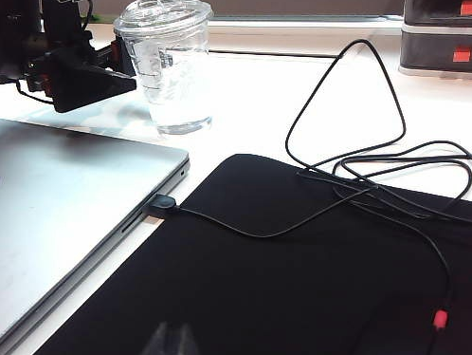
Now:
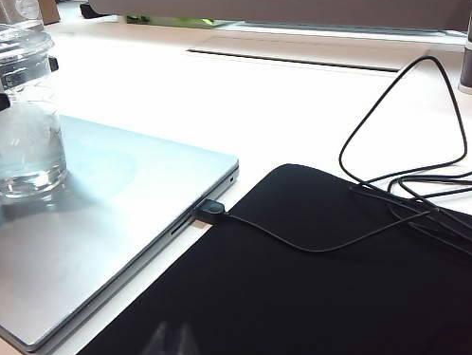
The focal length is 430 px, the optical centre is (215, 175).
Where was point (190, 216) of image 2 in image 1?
[142, 213]
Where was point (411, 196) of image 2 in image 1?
[354, 176]
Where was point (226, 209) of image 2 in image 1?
[178, 202]
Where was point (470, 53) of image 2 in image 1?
[407, 36]
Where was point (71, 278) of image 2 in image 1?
[18, 285]
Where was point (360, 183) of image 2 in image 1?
[307, 168]
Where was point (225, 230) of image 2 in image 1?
[176, 223]
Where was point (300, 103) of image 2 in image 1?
[249, 94]
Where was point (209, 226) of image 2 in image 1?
[161, 221]
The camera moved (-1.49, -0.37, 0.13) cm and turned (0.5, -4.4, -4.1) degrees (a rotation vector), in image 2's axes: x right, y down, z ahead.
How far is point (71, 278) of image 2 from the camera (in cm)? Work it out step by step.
In image 1: (18, 285)
Lens distortion: small
Without the rotation = (18, 285) rotated by (-0.5, 4.4, 4.1) degrees = (49, 273)
Disparity in x = 49 - 71 = -22 px
Pixels from centre = 49 - 215 = -166 px
Depth = (focal length · move right - pixels from centre · move ahead) / disparity = (430 · (-1.49) - (-166) · 0.13) / (-22) = (-640.7 - (-21.58)) / (-22) = -619.12 / (-22) = 28.1 cm
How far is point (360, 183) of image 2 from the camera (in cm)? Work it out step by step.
In image 1: (307, 168)
Lens distortion: small
Without the rotation = (307, 168) rotated by (-0.5, 4.4, 4.1) degrees = (342, 180)
Disparity in x = 342 - 360 = -18 px
Pixels from centre = 342 - 215 = 127 px
Depth = (focal length · move right - pixels from centre · move ahead) / disparity = (430 · (-1.49) - 127 · 0.13) / (-18) = (-640.7 - 16.51) / (-18) = -657.21 / (-18) = 36.5 cm
